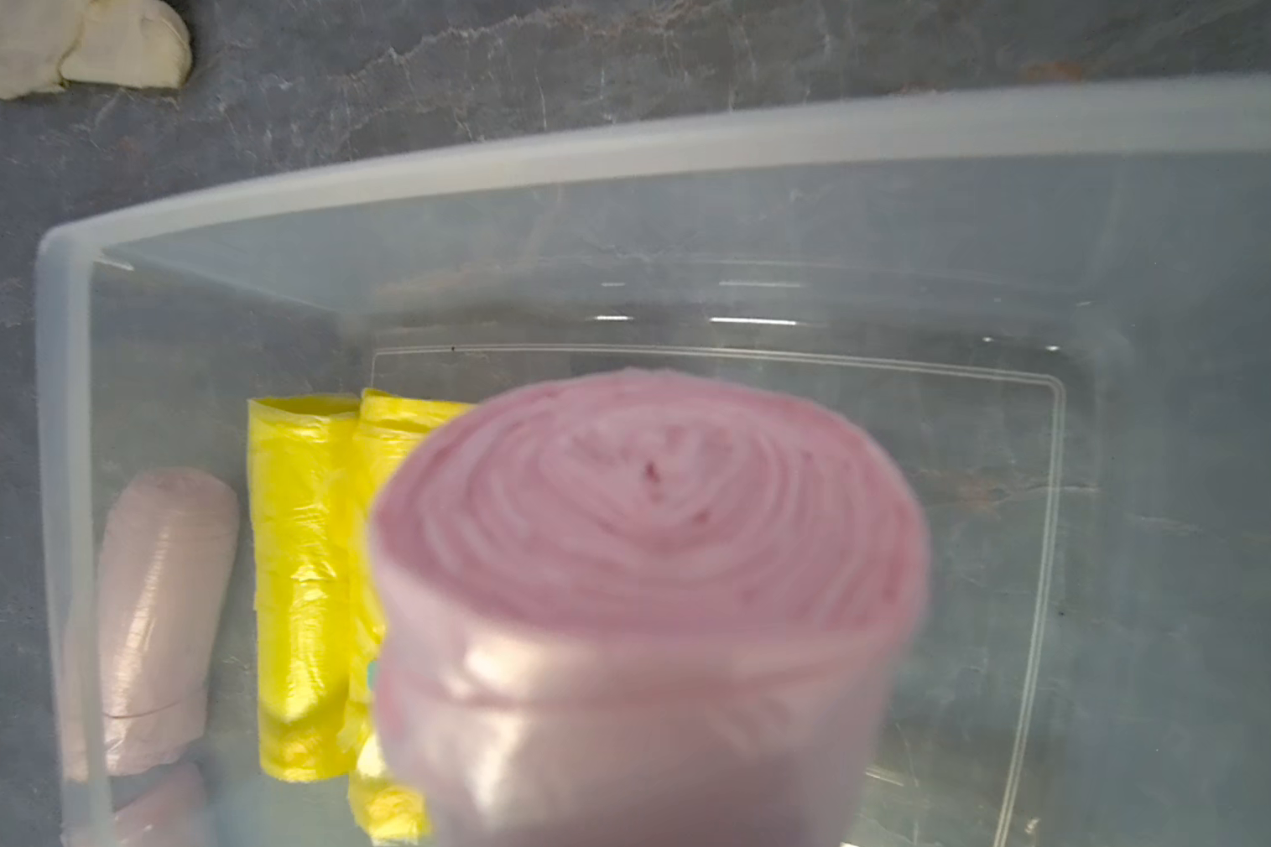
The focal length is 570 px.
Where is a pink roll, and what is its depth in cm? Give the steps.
Location: (169, 543)
Endpoints: (130, 774), (181, 468)
Apparent size = √((181 − 130)² + (774 − 468)²) = 310 px
Real size ≈ 14.0 cm
Distance from the camera = focal length × real size / apparent size = 570 × 14.0 / 310 = 25.7 cm
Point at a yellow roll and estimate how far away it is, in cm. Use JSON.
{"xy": [303, 431], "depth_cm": 18.9}
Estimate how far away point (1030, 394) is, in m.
0.15
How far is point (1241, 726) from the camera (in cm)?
13.7
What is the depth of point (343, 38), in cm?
22.4
